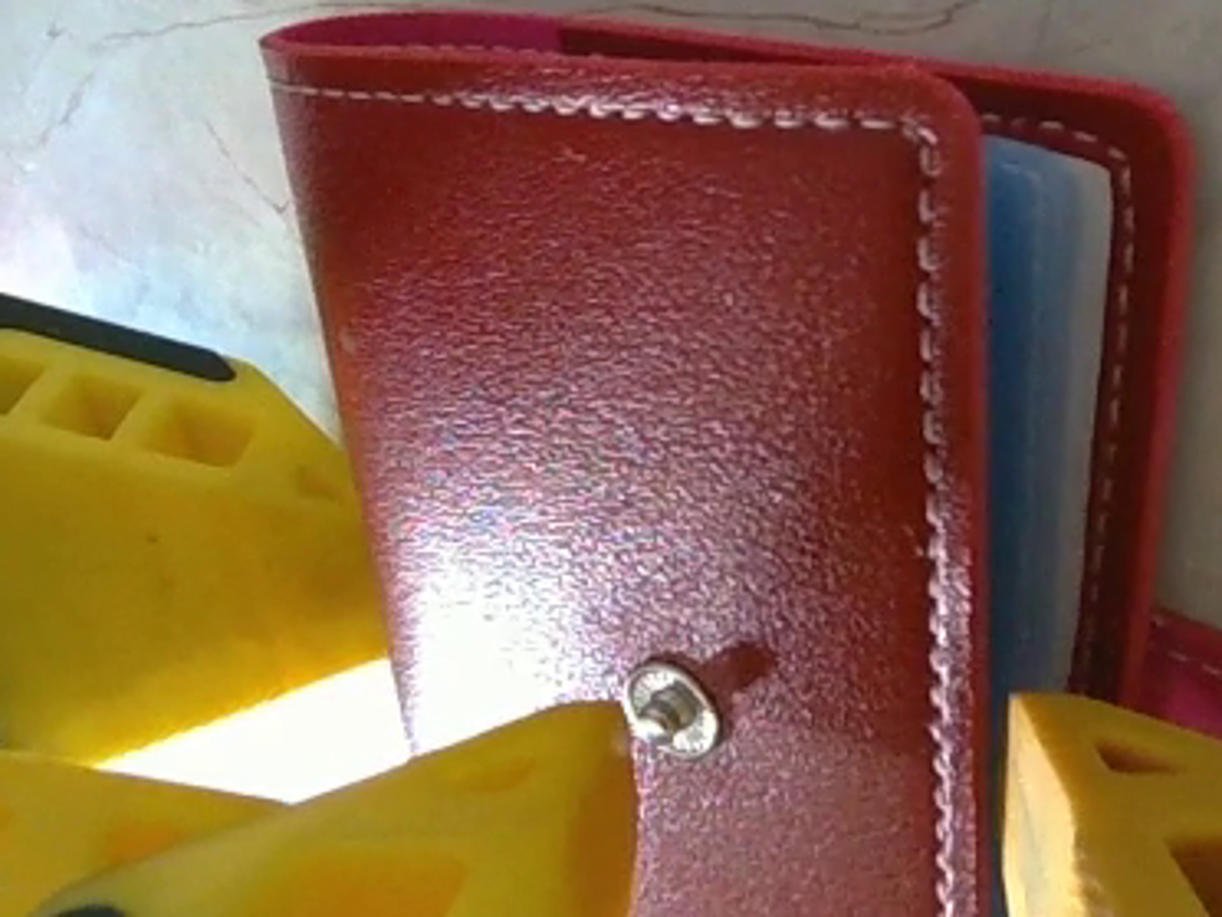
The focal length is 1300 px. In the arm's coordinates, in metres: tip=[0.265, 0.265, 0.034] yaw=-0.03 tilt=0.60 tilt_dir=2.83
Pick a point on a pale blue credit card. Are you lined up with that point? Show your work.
Pale blue credit card: at (1033, 363)
Spot straight below the gripper: (864, 720)
Error right in the picture ≈ 0.010 m
Error up in the picture ≈ 0.029 m
Picture right, in the arm's axes = (cos(yaw), sin(yaw)) = (cos(-0.03), sin(-0.03)) = (1.000, -0.030)
Picture up, in the arm's axes = (-sin(yaw), cos(yaw)) = (0.030, 1.000)
Move = error right × picture right + error up × picture up = 0.010 × (1.000, -0.030) + 0.029 × (0.030, 1.000) = (0.011, 0.029) m
Target = tip + move = (0.265, 0.265) + (0.011, 0.029) = (0.276, 0.294) m
Length of the move = √(0.011² + 0.029²) = 0.031 m
Lined up (within 0.02 m)? 0.031 ≥ 0.02, so no
